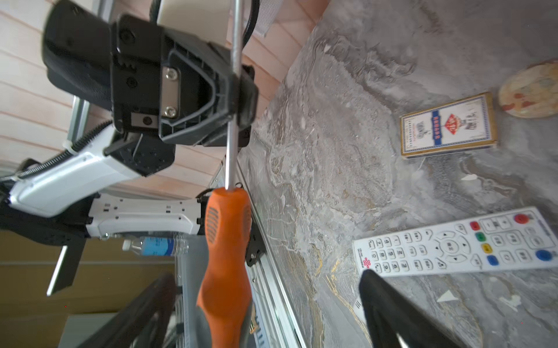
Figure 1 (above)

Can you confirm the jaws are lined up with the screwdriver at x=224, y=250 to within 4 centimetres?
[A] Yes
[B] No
A
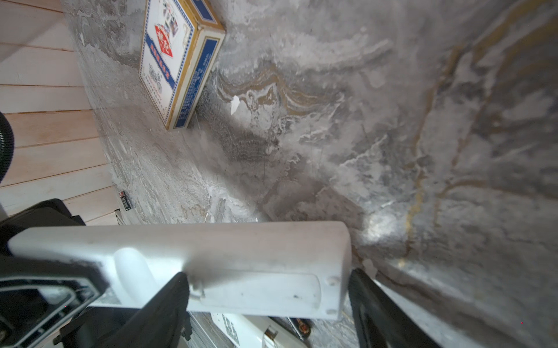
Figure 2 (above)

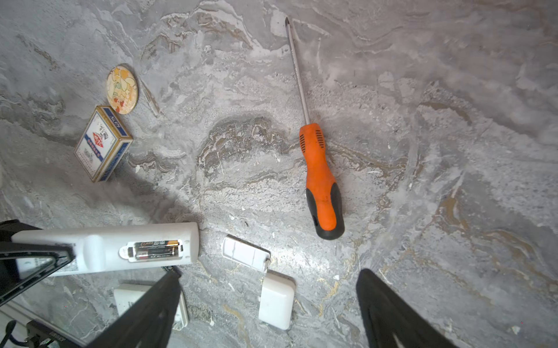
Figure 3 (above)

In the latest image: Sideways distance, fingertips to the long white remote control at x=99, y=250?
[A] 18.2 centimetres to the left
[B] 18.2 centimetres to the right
A
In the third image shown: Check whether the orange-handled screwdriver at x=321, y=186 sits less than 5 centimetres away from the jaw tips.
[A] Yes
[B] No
B
